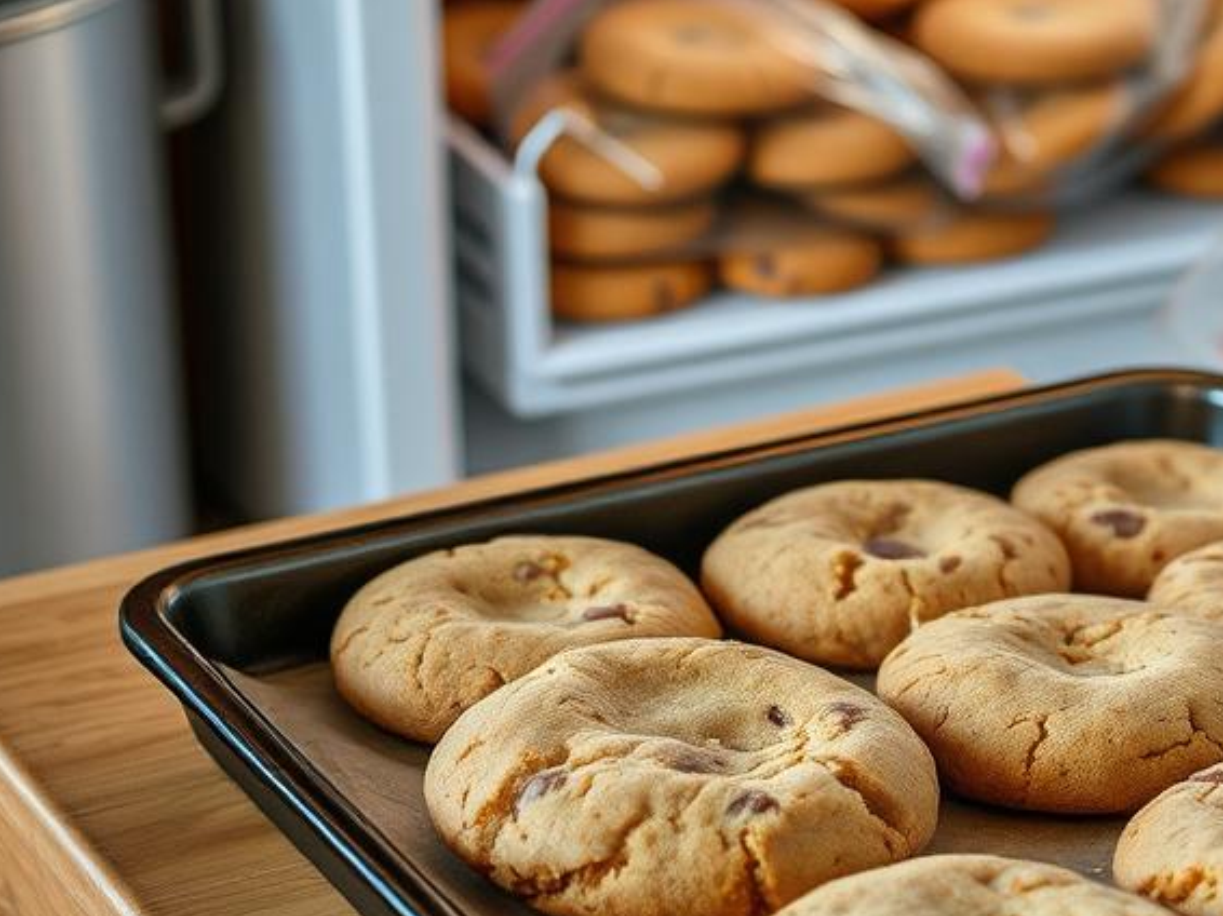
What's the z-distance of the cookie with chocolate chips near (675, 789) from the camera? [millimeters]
1020 mm
